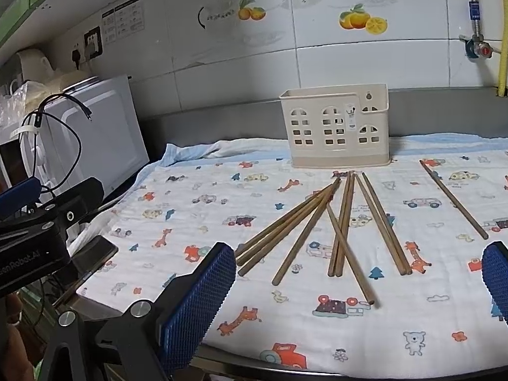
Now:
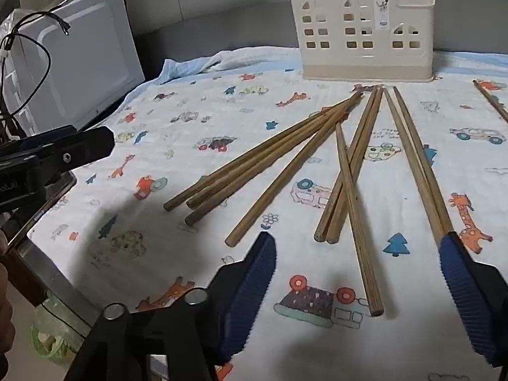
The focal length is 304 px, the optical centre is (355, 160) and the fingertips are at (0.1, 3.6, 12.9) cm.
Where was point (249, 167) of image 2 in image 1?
[274, 237]
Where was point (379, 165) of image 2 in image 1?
[359, 230]
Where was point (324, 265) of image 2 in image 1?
[336, 288]
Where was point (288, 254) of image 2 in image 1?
[314, 285]
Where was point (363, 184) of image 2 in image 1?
[350, 242]
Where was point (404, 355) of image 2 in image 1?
[389, 326]
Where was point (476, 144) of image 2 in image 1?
[421, 209]
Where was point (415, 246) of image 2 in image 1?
[386, 272]
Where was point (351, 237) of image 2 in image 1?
[350, 270]
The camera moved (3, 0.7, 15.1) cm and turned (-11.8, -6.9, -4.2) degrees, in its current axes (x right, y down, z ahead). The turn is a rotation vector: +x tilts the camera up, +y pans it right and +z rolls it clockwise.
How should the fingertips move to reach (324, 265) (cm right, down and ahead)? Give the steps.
Same point in image 1: (336, 288)
Lens distortion: too large to triangulate
Depth: about 18.0 cm
Right of the camera: about -2.0 cm
Down from the camera: about 6.5 cm
From the fingertips = (right, down, depth) - fingertips = (-2.0, 6.5, 18.0) - (0.1, 3.6, 12.9) = (-2.1, 2.9, 5.1) cm
Between the fingers? no
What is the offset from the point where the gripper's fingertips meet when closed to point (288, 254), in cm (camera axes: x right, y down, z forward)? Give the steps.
Same point in image 1: (314, 285)
Lens distortion: small
Without the rotation = (314, 285) rotated by (11.8, 6.9, 4.2) degrees = (346, 214)
Shift in x = 346 - 288 = 58 px
Pixels from centre = 346 - 355 = -9 px
Depth = (focal length * move right - pixels from centre * move ahead) / shift = (304 * 3 - (-9) * 15.1) / 58 = (912 - (-135.9)) / 58 = 1047.9 / 58 = 18.1 cm
Right of the camera: about -4.2 cm
Down from the camera: about 5.9 cm
From the fingertips = (right, down, depth) - fingertips = (-4.2, 5.9, 18.1) - (0.1, 3.6, 12.9) = (-4.3, 2.3, 5.2) cm
Between the fingers? no
